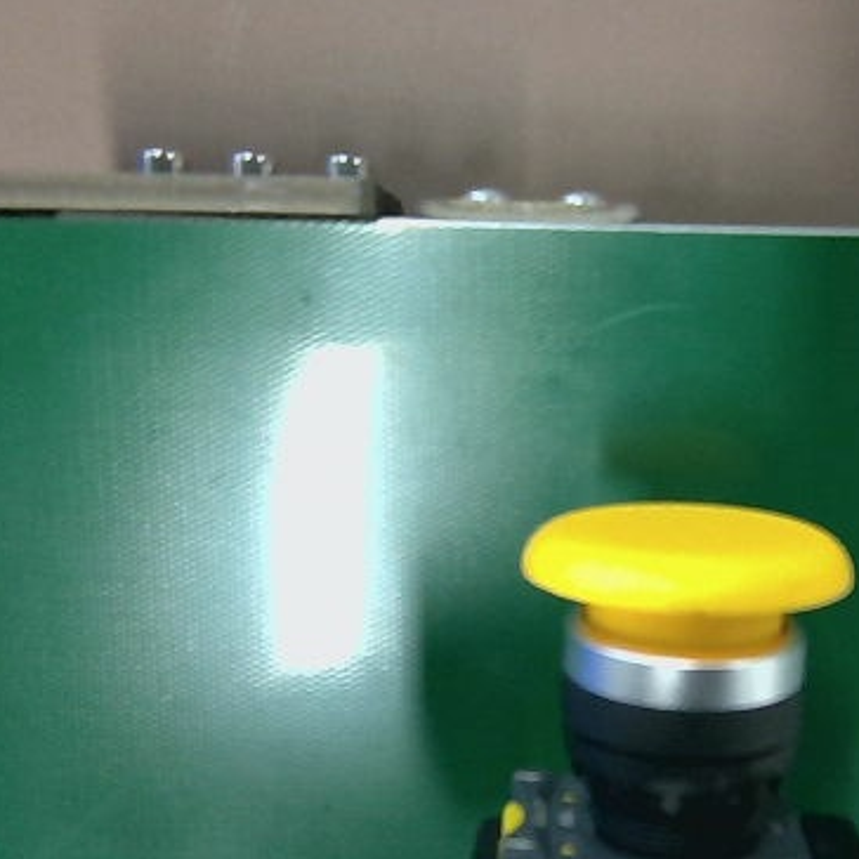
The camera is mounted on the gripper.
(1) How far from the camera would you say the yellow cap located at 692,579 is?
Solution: ~13.5cm
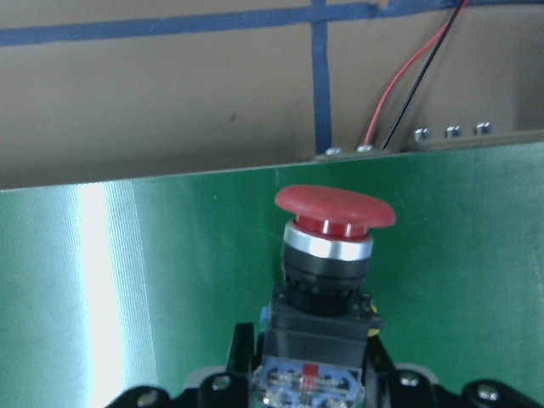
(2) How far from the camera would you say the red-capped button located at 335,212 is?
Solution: ~13.1cm
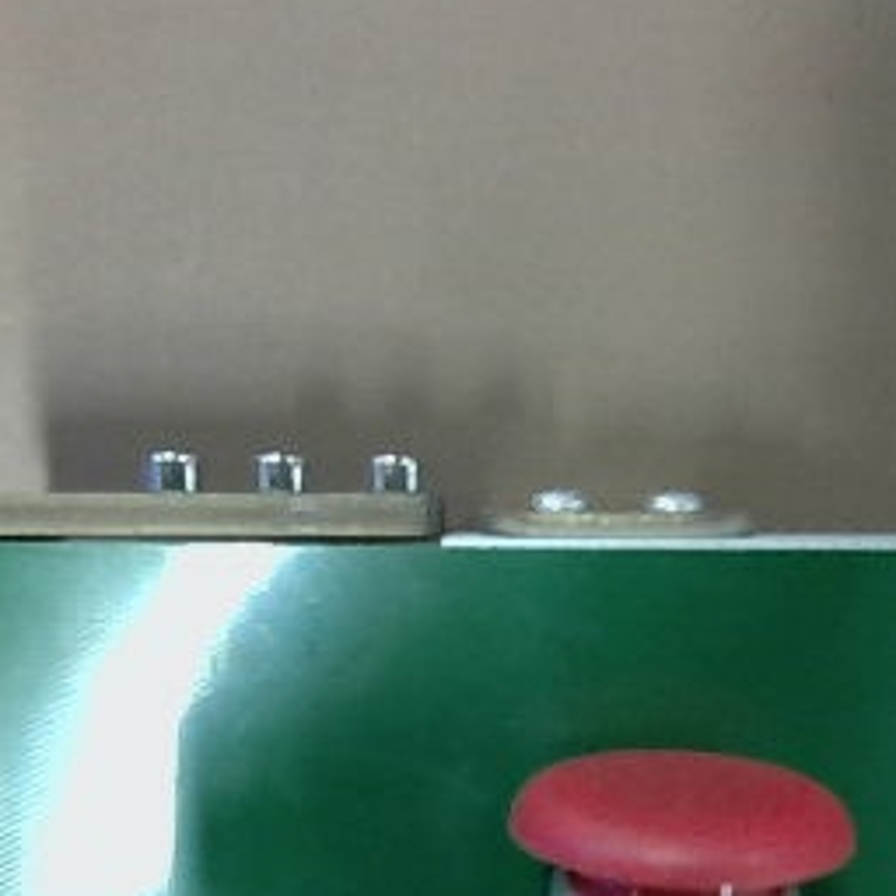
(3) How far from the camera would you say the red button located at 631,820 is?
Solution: ~19.8cm
